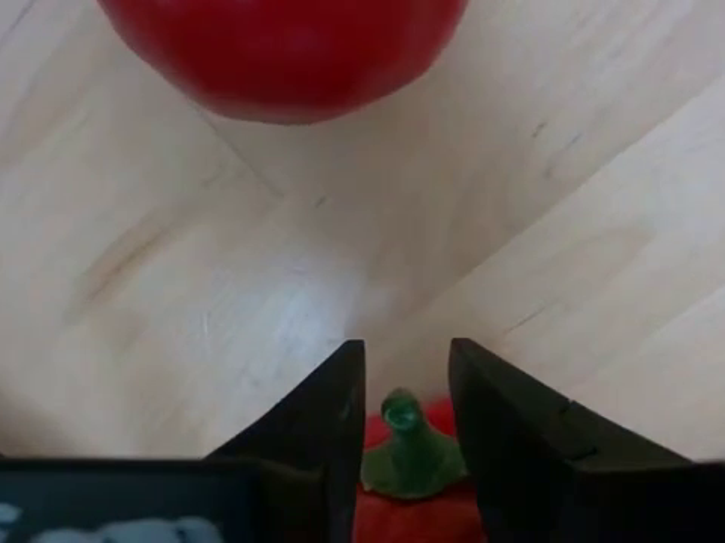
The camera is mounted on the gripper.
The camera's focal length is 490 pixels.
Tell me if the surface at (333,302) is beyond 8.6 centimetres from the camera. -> Yes.
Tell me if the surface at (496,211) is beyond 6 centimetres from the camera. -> Yes.
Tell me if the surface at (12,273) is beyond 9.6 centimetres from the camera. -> Yes.
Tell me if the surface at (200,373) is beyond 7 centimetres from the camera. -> Yes.
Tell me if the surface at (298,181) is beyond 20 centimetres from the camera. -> No.
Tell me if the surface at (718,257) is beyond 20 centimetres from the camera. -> No.
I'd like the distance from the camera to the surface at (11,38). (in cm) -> 11.1 centimetres.
